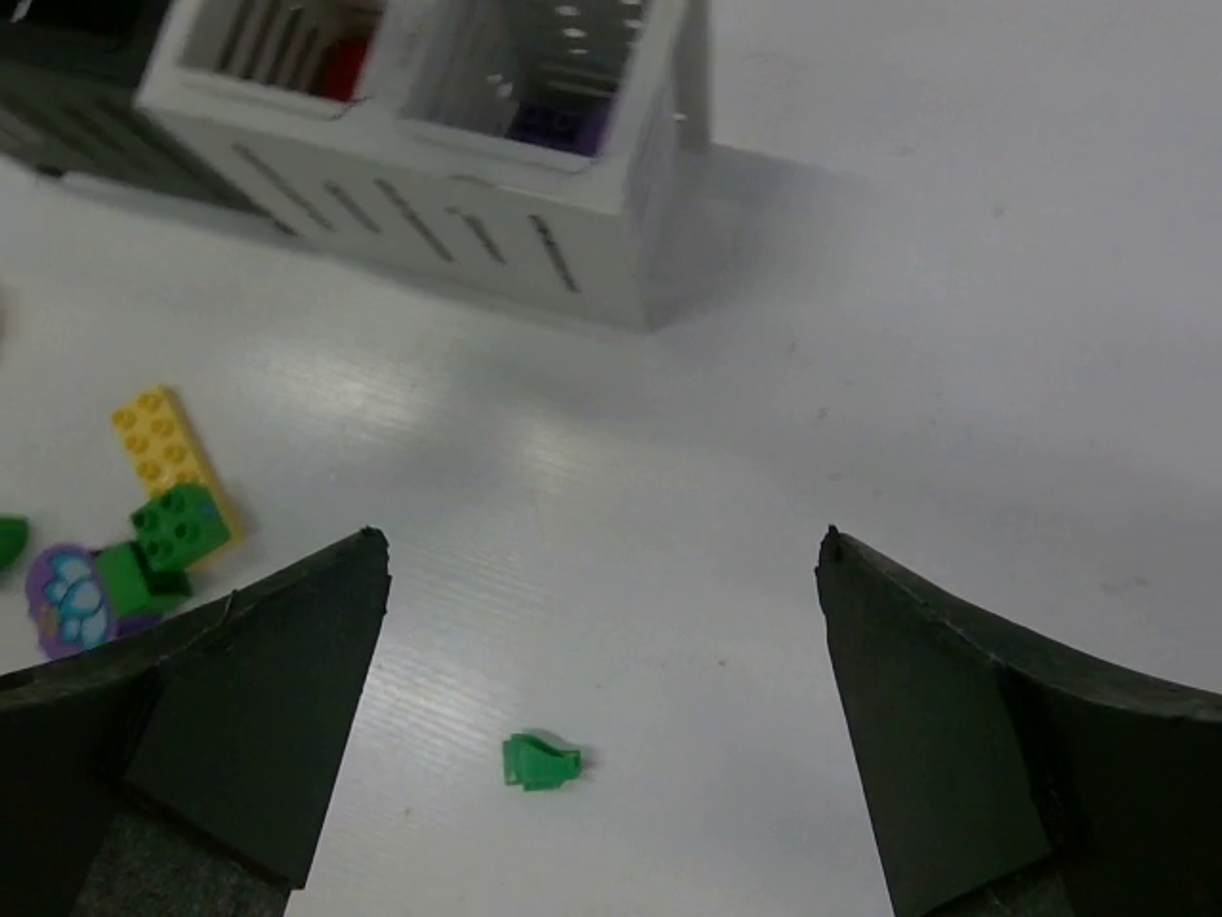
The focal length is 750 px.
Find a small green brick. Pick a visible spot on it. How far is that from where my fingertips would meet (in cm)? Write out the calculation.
Where the fingertips would meet: at (598, 548), depth ≈ 14.9 cm
Small green brick: at (541, 763), depth ≈ 33.1 cm
Forward = object depth − fingertip depth = 33.1 − 14.9 = 18.2 cm
Right of the fingertips ≈ -3.2 cm
Down from the fingertips ≈ 11.8 cm
Total distance = √(forward² + right² + down²) = √(18.2² + (-3.2)² + 11.8²) = 21.9 cm
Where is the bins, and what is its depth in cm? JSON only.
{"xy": [459, 174], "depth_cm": 25.4}
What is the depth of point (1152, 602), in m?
0.327
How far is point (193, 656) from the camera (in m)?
0.085
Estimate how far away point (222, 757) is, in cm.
9.0
